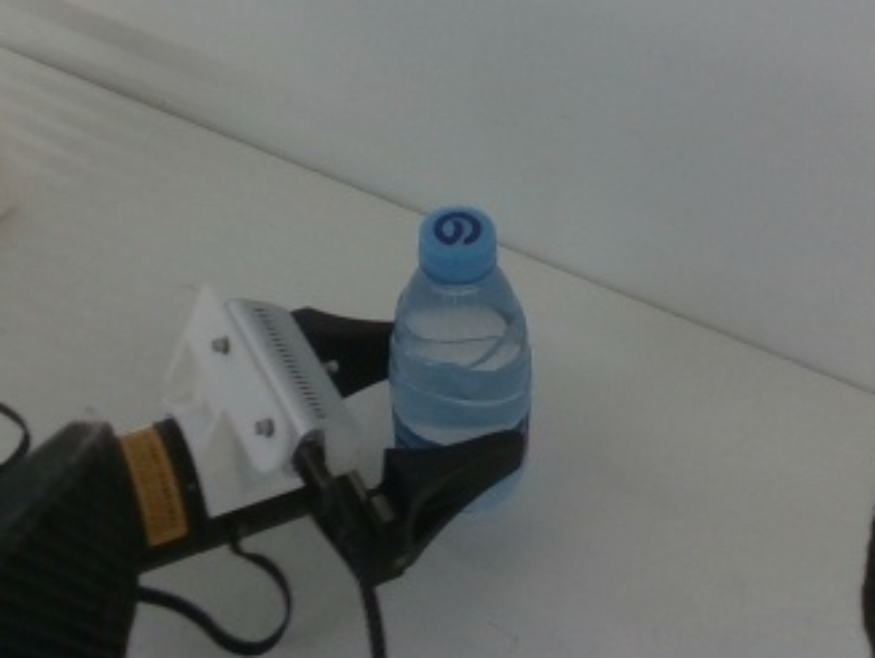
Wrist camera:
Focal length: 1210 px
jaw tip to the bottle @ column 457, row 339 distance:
0.375 m
